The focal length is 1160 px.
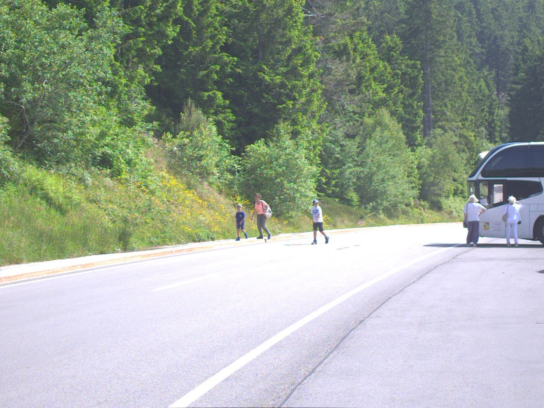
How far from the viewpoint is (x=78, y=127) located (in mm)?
39639

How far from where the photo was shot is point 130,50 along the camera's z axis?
47.0 m

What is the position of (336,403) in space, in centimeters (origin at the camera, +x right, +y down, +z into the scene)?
(46, 142, 839)

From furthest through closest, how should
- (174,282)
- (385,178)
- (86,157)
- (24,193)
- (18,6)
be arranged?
1. (385,178)
2. (86,157)
3. (18,6)
4. (24,193)
5. (174,282)

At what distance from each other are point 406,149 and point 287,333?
66835mm

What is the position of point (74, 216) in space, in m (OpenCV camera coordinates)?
(-5.78, 0.37, 34.07)

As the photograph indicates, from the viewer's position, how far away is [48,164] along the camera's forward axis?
37.1 metres

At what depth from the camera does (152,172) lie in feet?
148

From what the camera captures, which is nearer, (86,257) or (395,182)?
(86,257)

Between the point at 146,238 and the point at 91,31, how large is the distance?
11238mm

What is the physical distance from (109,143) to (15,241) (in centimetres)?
1295

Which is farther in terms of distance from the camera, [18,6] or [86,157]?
[86,157]

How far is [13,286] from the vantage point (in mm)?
21637

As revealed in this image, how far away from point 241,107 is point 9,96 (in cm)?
3044

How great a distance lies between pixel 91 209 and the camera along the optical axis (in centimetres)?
3586

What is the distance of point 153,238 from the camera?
38.1 m

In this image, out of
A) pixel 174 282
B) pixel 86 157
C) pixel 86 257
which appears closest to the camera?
pixel 174 282

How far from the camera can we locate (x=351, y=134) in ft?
250

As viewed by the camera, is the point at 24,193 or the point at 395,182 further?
the point at 395,182

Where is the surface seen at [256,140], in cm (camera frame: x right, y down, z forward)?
(-90, -359, 6609)

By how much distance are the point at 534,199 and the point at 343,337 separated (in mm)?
27017

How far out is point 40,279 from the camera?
23.5m

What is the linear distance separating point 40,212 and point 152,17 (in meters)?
26.4
